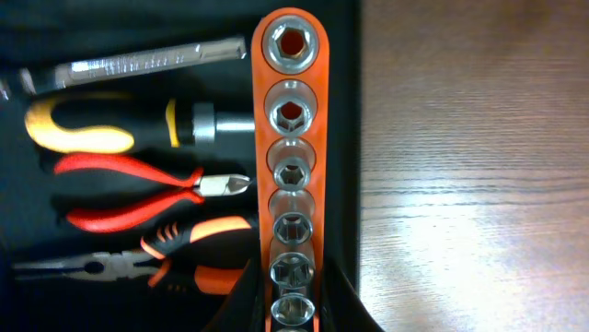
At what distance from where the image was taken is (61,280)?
7.20 inches

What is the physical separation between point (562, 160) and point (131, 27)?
0.992ft

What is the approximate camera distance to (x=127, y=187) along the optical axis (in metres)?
0.179

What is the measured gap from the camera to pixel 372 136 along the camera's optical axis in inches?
7.64

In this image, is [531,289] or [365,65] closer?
[365,65]

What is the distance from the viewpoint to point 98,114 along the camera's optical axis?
0.466 feet

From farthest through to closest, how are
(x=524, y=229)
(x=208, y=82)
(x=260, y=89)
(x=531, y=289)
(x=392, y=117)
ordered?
1. (x=531, y=289)
2. (x=524, y=229)
3. (x=392, y=117)
4. (x=208, y=82)
5. (x=260, y=89)

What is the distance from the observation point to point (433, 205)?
21.8cm

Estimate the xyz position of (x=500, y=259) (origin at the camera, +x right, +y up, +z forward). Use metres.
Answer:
(0.169, -0.077, 0.244)

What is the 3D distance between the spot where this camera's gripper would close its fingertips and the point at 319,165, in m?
0.040

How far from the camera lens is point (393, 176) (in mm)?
205

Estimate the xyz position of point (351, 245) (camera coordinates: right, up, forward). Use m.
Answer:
(0.040, -0.057, 0.216)

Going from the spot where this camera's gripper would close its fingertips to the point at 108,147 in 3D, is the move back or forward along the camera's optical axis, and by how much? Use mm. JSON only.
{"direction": "forward", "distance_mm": 51}

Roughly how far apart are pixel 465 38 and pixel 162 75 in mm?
181

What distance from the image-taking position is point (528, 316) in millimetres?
272

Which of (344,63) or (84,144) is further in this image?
(344,63)

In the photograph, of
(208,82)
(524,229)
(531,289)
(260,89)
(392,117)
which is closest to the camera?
(260,89)

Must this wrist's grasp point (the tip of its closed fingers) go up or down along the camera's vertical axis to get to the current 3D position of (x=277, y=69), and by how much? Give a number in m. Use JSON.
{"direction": "up", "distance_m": 0.055}

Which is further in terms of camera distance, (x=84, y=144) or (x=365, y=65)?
(x=365, y=65)

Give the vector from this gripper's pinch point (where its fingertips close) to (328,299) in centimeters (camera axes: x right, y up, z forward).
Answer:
(0.8, 0.4, -2.8)

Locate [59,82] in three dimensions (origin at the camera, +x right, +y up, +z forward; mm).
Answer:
(-119, 42, 149)

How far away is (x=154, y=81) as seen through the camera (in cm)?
16.1

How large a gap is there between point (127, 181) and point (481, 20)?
23.6 centimetres

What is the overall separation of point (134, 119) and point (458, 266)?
253mm

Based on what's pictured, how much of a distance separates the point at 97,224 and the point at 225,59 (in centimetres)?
12.1

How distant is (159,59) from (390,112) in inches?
5.40

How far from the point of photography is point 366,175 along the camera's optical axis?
0.202 m
